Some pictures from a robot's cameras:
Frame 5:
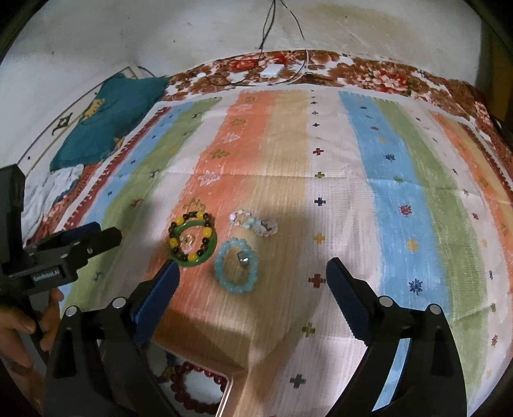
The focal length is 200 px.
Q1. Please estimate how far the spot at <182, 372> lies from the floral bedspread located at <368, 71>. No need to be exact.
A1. 101 cm

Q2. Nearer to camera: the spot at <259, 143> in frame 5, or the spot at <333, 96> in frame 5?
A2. the spot at <259, 143> in frame 5

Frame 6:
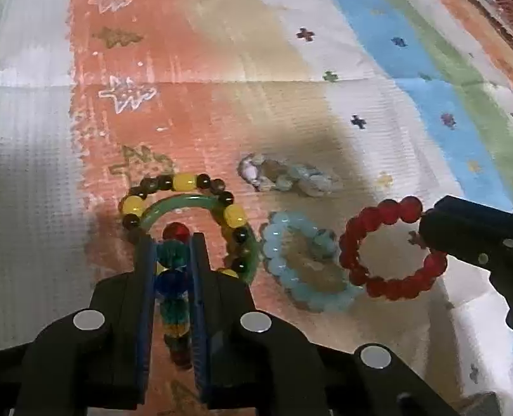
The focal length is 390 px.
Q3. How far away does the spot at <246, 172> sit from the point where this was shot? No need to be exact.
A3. 27 cm

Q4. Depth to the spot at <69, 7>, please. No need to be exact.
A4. 30 cm

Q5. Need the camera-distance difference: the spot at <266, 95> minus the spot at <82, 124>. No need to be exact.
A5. 7 cm

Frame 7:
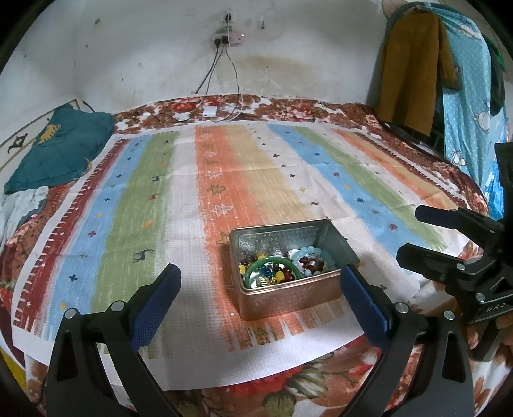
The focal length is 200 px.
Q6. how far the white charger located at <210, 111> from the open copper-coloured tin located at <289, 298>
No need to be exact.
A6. 99 cm

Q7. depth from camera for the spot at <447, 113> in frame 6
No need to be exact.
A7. 40 cm

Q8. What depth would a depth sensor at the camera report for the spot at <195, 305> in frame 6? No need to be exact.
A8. 9 cm

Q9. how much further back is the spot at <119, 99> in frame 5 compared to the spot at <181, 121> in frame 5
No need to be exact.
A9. 9 cm

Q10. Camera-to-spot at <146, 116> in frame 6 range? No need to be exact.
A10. 26 cm

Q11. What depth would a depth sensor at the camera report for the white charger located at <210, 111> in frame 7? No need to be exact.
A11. 91 cm

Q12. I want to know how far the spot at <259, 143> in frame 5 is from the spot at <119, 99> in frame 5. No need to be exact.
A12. 77 cm

